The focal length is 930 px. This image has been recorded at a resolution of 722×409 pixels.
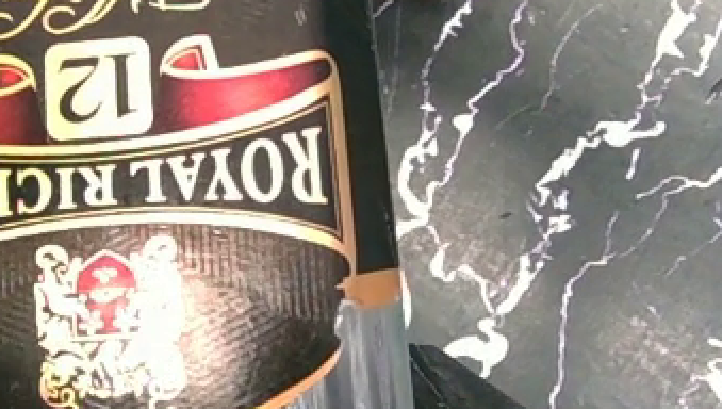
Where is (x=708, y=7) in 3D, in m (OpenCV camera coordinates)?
(0.119, -0.068, 0.348)

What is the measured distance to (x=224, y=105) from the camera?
0.108 metres

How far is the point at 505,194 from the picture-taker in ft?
1.229

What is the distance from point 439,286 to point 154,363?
29.5 centimetres

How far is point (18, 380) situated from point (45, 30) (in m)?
0.042

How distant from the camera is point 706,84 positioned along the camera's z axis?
352mm

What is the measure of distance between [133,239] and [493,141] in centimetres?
28.3

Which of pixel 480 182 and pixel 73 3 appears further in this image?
pixel 480 182

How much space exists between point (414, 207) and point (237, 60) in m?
0.276

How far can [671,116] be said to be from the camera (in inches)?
14.04

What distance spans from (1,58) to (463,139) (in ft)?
0.923

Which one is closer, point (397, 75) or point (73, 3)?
point (73, 3)

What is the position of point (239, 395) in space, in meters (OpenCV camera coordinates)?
(-0.013, 0.021, 0.098)

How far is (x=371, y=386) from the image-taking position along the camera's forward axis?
0.344 ft

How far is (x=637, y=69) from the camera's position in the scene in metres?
0.356

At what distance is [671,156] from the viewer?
1.178ft

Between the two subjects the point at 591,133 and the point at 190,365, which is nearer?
the point at 190,365

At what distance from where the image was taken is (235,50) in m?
0.110

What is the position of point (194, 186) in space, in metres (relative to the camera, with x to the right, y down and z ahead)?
(-0.019, -0.002, 0.104)

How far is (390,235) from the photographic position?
11.4 cm
